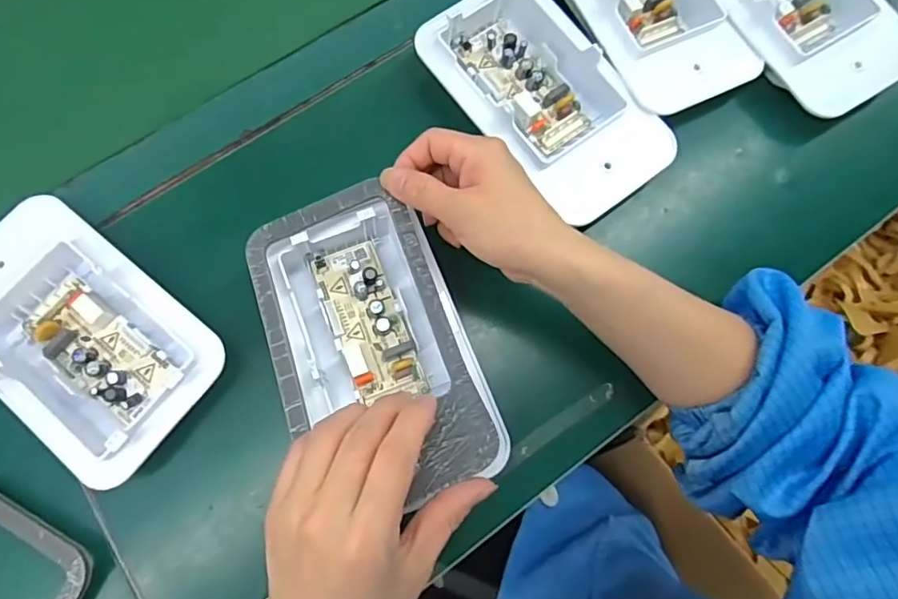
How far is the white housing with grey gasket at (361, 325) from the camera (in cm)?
32.1
